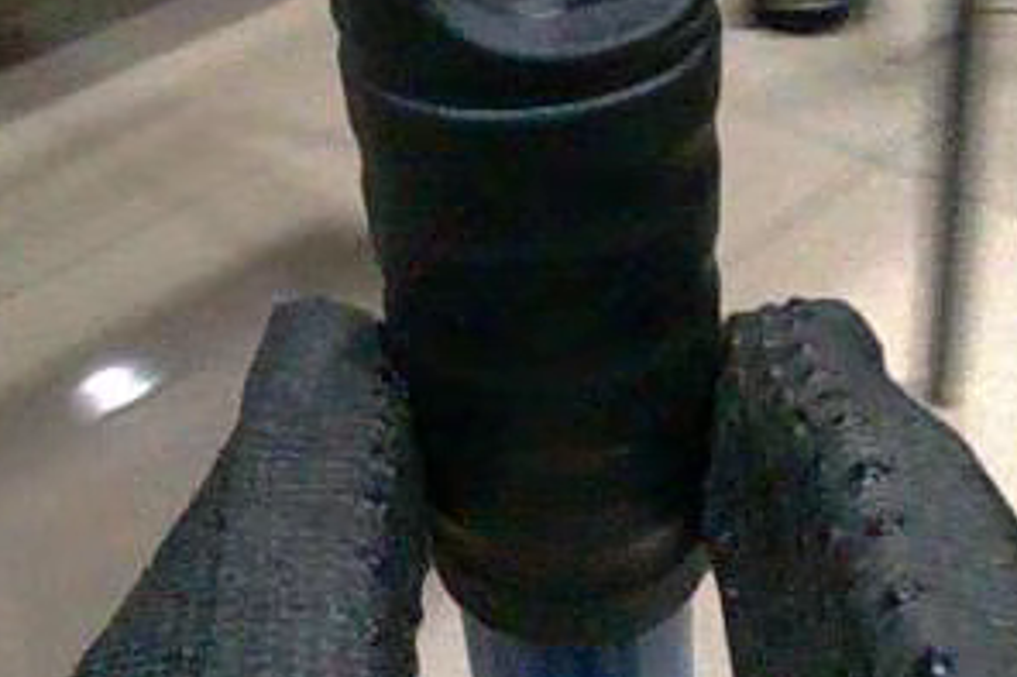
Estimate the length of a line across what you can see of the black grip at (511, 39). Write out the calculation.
Physical span ≈ 2.2 cm
Edges: (338, 41), (720, 38)
Span in pixels = √((720 − 338)² + (41 − 38)²) = 382 px
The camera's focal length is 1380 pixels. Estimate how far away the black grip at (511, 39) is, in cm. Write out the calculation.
Distance = focal length × physical span / span in pixels = 1380 × 2.2 / 382 = 7.9 cm
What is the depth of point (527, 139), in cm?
7.9
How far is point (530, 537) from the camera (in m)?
0.10
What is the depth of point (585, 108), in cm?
7.8
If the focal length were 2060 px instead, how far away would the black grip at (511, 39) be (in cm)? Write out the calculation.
Distance = focal length × physical span / span in pixels = 2060 × 2.2 / 382 = 11.9 cm
